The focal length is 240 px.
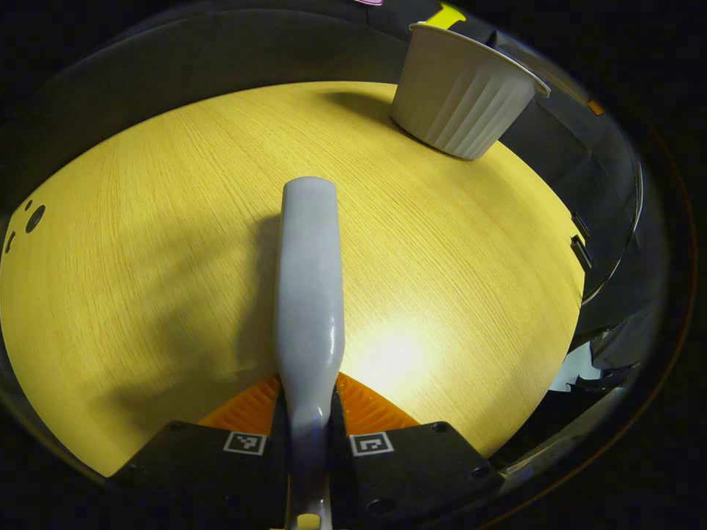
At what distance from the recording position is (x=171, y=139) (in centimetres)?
18.2

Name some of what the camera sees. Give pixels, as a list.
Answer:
- broom handle [308,294]

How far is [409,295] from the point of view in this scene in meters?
0.189

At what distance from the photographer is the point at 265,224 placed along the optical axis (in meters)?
0.176

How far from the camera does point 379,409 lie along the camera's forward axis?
9.0 centimetres

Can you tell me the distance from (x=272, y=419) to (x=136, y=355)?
0.418ft

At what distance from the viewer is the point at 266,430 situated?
0.217 feet

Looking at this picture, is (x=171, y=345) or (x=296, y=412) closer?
(x=296, y=412)

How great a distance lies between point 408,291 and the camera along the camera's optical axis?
0.623ft

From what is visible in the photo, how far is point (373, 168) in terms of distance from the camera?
240 millimetres

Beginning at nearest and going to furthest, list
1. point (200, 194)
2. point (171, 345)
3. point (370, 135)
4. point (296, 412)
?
1. point (296, 412)
2. point (171, 345)
3. point (200, 194)
4. point (370, 135)

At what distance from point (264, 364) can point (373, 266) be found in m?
0.117

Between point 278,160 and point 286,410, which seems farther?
point 278,160

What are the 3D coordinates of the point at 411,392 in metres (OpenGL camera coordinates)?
(0.050, -0.112, -0.156)

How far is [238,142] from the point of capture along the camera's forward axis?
20.5cm

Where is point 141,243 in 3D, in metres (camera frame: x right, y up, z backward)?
(-0.173, 0.022, -0.135)

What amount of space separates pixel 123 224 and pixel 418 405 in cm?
31.2

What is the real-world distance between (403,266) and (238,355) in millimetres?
151
